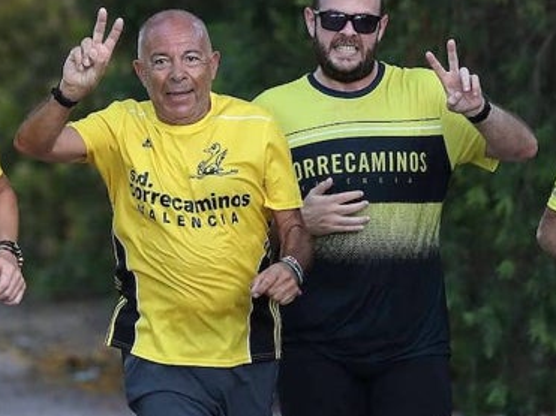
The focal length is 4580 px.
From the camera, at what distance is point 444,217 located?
23418mm

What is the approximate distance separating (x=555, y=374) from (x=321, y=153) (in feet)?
27.3

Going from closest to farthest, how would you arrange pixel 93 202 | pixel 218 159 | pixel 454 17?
pixel 218 159 → pixel 454 17 → pixel 93 202

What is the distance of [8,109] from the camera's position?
46093mm

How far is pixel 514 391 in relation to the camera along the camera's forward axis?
2348cm

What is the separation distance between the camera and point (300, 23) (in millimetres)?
24486

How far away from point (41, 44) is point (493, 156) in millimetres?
32309

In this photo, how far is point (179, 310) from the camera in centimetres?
1419

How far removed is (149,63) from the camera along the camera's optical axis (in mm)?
14368

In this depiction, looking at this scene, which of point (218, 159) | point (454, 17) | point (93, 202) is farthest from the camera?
point (93, 202)

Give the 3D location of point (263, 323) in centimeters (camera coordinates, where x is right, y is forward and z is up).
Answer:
(-5, 1440, -36)

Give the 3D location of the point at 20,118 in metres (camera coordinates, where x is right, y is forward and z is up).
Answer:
(-2.55, 45.34, 0.88)

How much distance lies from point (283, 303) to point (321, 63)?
132 centimetres

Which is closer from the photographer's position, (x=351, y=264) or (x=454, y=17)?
(x=351, y=264)

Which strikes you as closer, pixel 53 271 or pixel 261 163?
pixel 261 163

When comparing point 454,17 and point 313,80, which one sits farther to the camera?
point 454,17

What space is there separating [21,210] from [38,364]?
8106mm

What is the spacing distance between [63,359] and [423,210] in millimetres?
23524

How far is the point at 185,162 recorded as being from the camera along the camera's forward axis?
14224mm

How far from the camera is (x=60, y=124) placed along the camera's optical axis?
45.9ft

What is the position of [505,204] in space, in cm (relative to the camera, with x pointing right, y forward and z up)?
(111, 2232, 2)

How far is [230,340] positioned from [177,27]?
3.23ft

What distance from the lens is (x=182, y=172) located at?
560 inches
